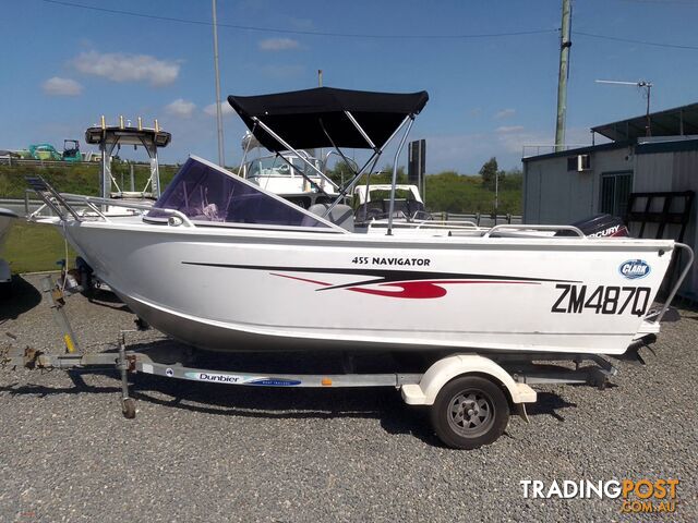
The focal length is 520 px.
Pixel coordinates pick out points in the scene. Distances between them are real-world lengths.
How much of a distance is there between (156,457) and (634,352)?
3.53m

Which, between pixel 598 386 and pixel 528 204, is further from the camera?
pixel 528 204

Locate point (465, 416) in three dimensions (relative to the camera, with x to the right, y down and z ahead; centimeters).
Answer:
(82, 109, 365)

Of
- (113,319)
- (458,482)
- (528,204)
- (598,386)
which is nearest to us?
(458,482)

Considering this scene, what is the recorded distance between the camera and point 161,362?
3.95 meters

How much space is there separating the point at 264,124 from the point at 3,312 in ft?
17.2

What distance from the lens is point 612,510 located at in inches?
117

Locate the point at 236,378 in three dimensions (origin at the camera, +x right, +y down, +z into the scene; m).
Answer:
(-0.80, 0.83, 3.68)

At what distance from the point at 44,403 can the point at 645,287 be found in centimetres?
461

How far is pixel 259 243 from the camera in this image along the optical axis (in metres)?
3.40

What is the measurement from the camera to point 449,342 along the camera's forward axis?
143 inches

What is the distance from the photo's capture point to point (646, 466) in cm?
338

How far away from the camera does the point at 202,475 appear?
323 cm

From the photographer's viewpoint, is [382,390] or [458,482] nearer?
[458,482]

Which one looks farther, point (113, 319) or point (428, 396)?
point (113, 319)

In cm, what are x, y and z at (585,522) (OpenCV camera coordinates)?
(131, 144, 288)

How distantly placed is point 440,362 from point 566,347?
906 mm

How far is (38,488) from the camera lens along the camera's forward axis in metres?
3.06

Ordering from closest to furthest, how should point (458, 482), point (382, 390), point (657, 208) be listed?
point (458, 482) → point (382, 390) → point (657, 208)

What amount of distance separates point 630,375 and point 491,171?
134 feet

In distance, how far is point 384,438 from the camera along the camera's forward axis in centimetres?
373

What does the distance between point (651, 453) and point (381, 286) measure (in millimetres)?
2167

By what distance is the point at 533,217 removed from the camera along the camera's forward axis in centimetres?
1320
